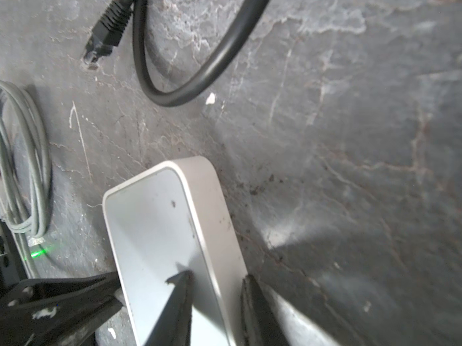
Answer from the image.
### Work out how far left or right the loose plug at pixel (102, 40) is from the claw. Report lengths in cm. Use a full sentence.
In the left-right direction, the loose plug at pixel (102, 40) is displaced from the claw by 6.2 centimeters to the left.

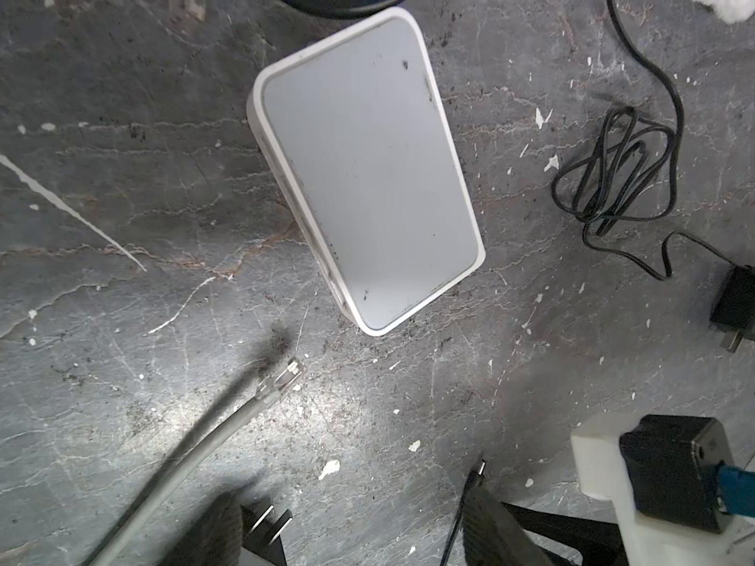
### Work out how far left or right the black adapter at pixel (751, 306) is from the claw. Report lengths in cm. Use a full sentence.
In the left-right direction, the black adapter at pixel (751, 306) is displaced from the claw by 31.8 centimeters to the right.

